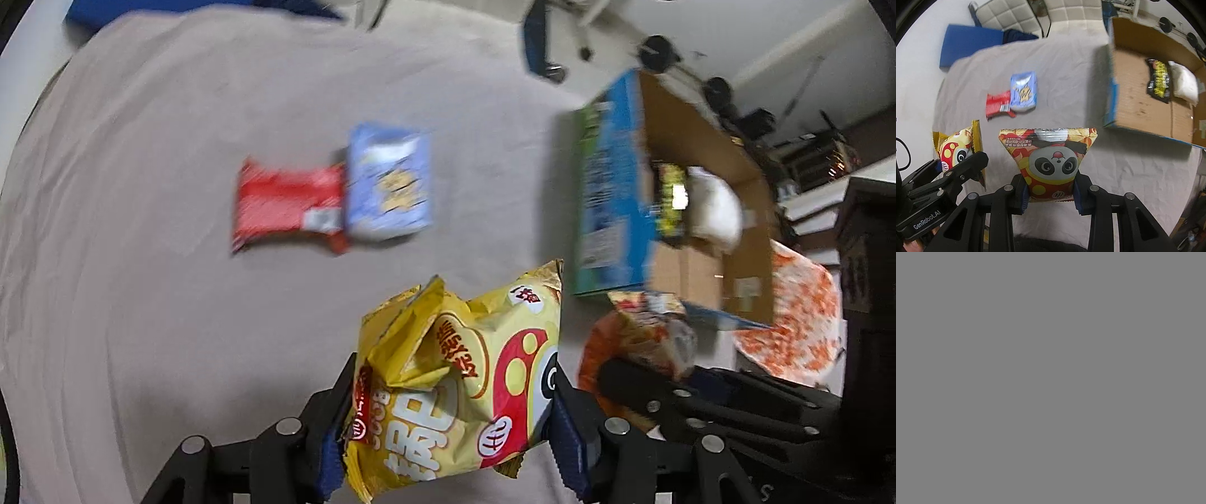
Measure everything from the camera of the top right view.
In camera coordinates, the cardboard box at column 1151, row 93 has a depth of 8.7 in.
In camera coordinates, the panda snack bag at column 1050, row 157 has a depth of 3.1 in.
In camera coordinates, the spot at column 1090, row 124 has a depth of 10.4 in.
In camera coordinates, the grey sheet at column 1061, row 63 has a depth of 11.7 in.
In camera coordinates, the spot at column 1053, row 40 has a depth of 12.2 in.
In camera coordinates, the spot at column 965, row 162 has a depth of 3.6 in.
